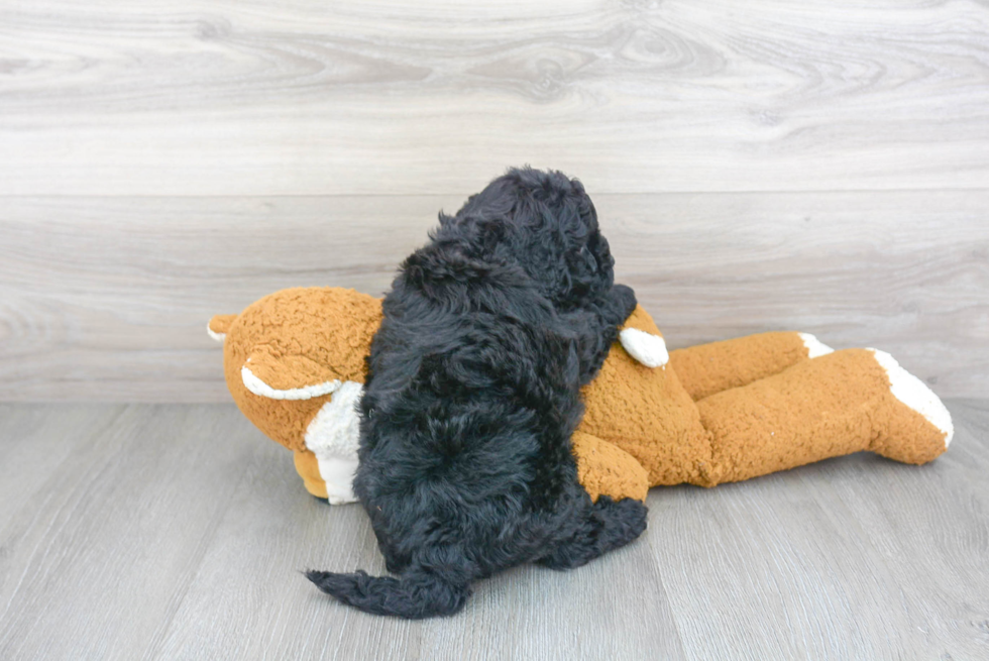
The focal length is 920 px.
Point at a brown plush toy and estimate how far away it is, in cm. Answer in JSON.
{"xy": [623, 399], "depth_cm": 68.4}
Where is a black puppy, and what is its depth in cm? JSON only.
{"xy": [485, 399], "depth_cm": 58.1}
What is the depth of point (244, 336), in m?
0.647
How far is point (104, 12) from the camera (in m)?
0.773
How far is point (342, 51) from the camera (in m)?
0.771
